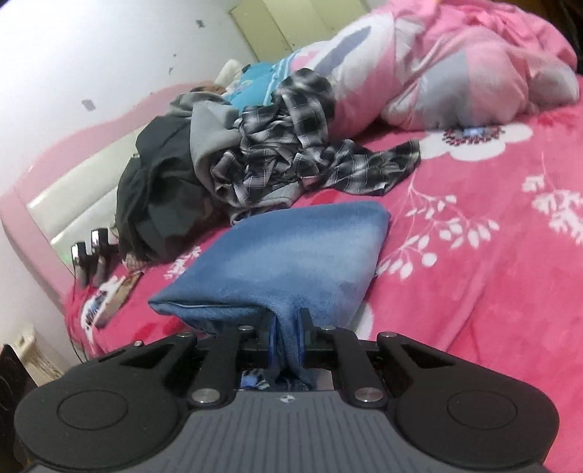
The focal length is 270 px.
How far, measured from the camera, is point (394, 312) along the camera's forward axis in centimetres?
20.3

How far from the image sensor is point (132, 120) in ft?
3.971

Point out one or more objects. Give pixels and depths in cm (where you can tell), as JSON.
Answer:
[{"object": "pink floral bed", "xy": [477, 291], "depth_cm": 17.0}, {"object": "pink headboard", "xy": [29, 224]}]

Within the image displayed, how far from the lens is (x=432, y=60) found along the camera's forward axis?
1.587 feet

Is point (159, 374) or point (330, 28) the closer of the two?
point (159, 374)

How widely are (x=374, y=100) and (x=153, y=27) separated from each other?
175.8 centimetres

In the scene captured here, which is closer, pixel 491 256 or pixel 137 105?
pixel 491 256

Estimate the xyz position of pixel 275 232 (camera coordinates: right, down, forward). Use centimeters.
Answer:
(-1.7, -0.5, 30.3)

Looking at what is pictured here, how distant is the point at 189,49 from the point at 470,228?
207.4 cm

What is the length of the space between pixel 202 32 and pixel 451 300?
2.337 meters

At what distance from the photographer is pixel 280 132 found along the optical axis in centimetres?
54.2

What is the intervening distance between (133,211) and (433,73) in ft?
2.236

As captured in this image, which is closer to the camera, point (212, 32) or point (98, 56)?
point (98, 56)

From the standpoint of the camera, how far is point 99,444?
30 mm

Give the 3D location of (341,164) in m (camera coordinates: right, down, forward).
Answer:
(0.096, -0.140, 0.520)

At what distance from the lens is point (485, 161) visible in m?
0.324

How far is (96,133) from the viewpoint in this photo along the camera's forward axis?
3.420ft

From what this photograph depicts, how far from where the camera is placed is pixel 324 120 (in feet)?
1.768
